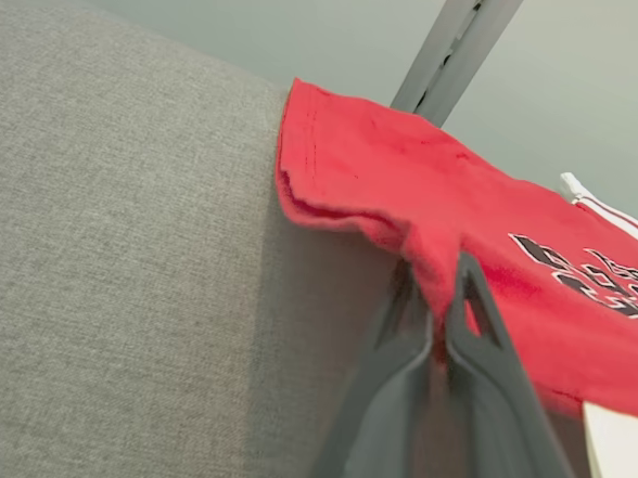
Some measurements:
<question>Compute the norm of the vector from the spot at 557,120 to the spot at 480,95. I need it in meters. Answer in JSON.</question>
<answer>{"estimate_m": 0.117}</answer>
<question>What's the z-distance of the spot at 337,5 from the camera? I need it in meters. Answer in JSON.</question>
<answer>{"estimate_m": 0.591}</answer>
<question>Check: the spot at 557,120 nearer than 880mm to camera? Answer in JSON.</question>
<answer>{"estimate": true}</answer>
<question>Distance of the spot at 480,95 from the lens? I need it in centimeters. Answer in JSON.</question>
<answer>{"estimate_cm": 65.6}</answer>
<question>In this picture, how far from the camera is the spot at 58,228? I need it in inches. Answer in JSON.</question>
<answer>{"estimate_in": 8.2}</answer>
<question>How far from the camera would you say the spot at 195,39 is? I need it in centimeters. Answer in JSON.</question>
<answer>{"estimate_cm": 62.3}</answer>
